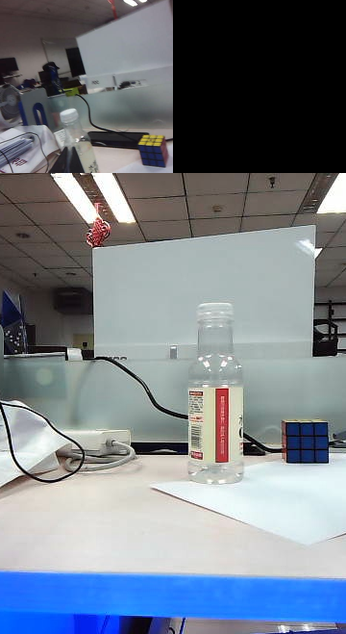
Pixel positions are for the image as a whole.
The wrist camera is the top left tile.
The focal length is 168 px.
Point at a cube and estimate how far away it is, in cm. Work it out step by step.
Location: (153, 151)
Endpoints: (139, 151), (167, 151)
Size in the image = 167 - 139 = 28 px
Physical size ≈ 7.5 cm
Distance = focal length · physical size / size in the image = 168 · 7.5 / 28 = 45.0 cm
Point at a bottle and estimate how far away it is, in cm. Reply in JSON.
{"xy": [77, 143], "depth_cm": 37.6}
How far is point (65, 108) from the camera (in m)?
0.857
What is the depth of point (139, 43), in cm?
73.2
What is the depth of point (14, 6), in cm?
379.9
